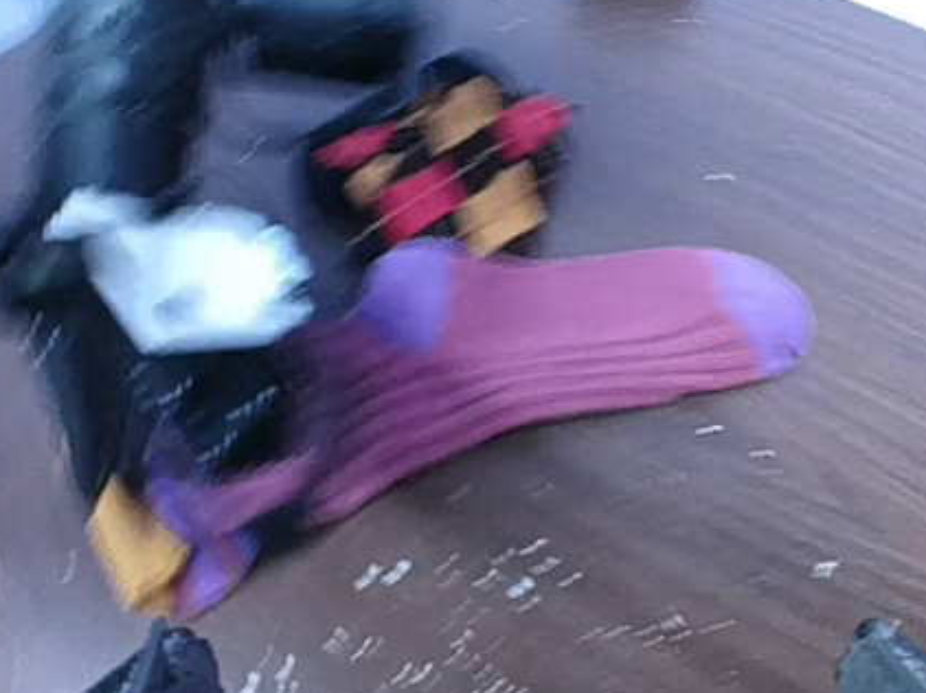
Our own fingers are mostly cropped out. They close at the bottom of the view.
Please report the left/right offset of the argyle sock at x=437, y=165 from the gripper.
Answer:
3.9 centimeters left
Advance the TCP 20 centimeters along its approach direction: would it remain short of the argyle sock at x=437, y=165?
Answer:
yes
